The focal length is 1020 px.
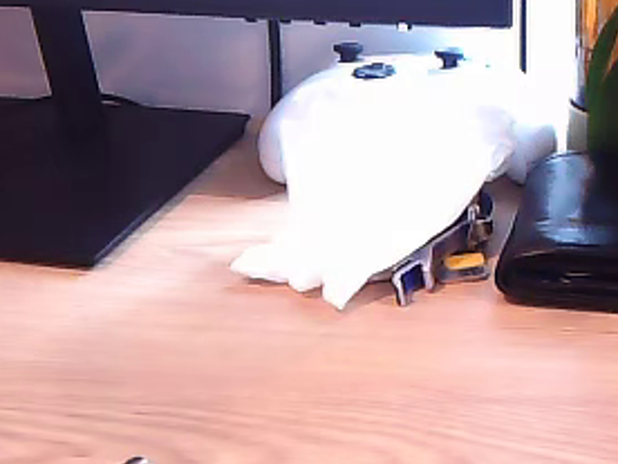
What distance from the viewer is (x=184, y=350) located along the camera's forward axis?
42.2 cm

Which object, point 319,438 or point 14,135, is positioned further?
point 14,135

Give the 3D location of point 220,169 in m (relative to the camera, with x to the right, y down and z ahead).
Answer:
(-0.048, -0.035, 0.583)

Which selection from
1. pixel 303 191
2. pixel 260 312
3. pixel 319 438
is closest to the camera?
pixel 319 438

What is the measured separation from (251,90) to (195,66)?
37mm

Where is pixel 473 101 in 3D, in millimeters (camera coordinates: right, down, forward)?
(75, -60, 468)

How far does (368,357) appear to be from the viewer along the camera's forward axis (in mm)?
403

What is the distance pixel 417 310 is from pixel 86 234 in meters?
0.17

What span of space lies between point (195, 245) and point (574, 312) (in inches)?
7.41

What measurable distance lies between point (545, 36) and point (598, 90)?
9.3 cm

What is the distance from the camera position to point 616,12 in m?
0.46

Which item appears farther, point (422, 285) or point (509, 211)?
point (509, 211)

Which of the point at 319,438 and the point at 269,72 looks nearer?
the point at 319,438

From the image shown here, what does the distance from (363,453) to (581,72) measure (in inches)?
9.73

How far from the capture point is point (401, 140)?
461mm

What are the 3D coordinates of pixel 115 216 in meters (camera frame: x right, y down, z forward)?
(-0.093, -0.007, 0.525)

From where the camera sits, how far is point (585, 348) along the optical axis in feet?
1.29

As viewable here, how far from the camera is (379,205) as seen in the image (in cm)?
45.3

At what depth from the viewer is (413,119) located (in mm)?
462

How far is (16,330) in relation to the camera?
0.45m

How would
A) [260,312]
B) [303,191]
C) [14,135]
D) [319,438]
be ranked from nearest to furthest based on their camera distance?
[319,438] → [260,312] → [303,191] → [14,135]

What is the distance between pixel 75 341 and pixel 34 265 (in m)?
0.08

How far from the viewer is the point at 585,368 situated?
38.0 cm
